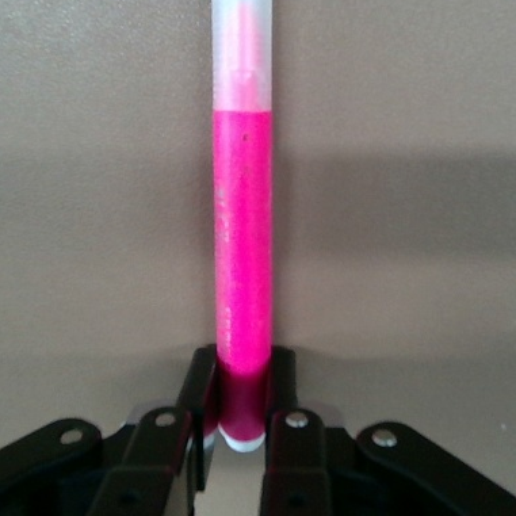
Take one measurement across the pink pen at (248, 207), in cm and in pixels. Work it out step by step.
True size ≈ 1.5 cm
Opposite edges: (214, 207), (271, 207)
Apparent size = 271 - 214 = 57 px
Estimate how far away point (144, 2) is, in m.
0.140
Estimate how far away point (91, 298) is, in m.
0.156
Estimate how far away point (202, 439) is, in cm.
12.7
